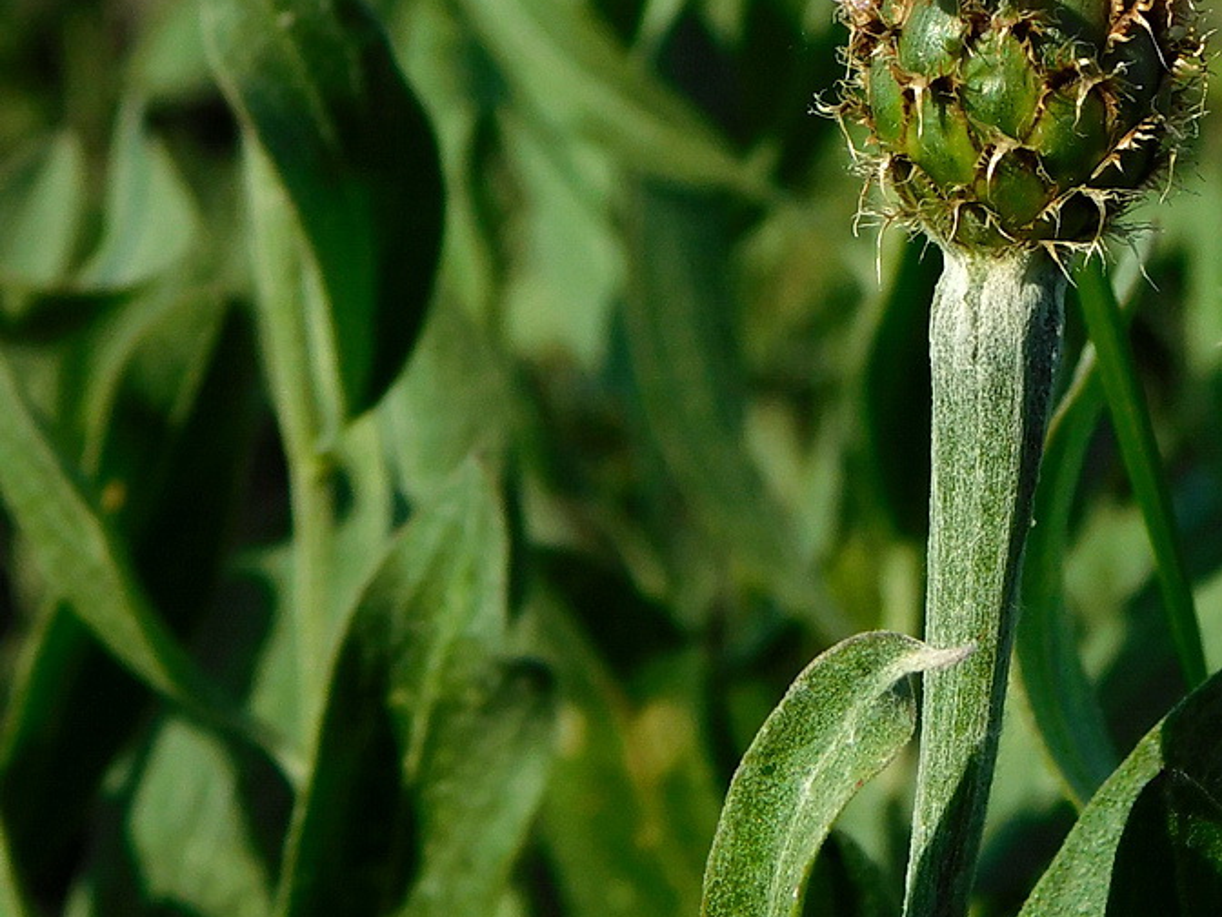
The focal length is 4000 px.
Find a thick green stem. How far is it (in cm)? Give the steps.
Position in the image: (299, 421)
Edges: (248, 135), (304, 752)
Span in the image = √((304 - 248)² + (752 - 135)²) = 620 px
True span ≈ 4.0 cm
Depth = focal length · true span / span in the image = 4000 · 4.0 / 620 = 25.8 cm
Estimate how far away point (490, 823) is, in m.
0.245
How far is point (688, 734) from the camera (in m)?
0.291
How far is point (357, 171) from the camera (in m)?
0.249
